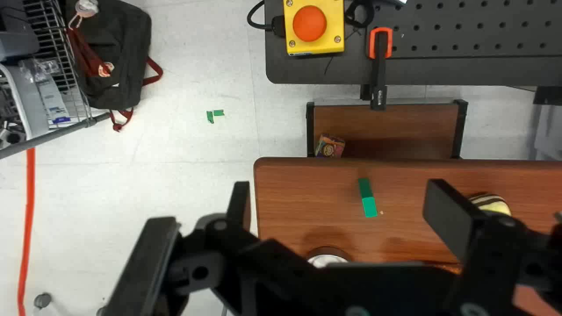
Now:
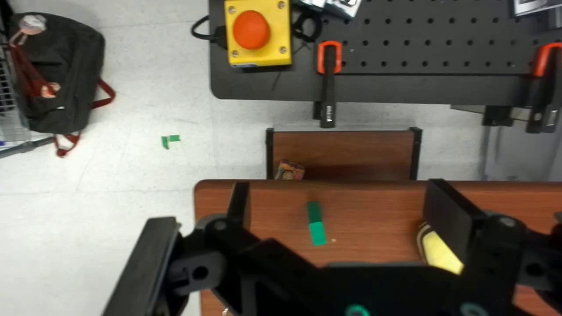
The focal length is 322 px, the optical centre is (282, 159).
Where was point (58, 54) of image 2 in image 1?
[111, 35]
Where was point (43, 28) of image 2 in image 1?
[96, 10]
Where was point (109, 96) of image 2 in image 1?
[158, 74]
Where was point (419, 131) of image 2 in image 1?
[465, 103]
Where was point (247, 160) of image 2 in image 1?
[288, 133]
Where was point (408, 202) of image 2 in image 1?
[452, 180]
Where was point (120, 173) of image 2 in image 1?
[170, 146]
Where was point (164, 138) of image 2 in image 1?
[209, 113]
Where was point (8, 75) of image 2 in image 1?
[68, 56]
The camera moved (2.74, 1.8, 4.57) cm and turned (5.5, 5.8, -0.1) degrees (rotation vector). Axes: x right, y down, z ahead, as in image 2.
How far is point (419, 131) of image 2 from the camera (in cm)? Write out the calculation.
Match in image 1: (465, 103)
Lens distortion: small
Corrected for the turn = (465, 103) rotated by (-5.5, -5.8, 0.1) degrees = (422, 137)
Shift in y = 137 - 131 = 6 px, too small to triangulate
Depth by eye ≈ 112.2 cm
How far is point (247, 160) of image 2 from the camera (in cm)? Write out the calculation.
Match in image 1: (288, 133)
Lens distortion: small
Corrected for the turn = (288, 133) rotated by (-5.5, -5.8, 0.1) degrees = (255, 164)
Shift in x = 255 - 247 = 8 px, too small to triangulate
Depth by eye ≈ 130.3 cm
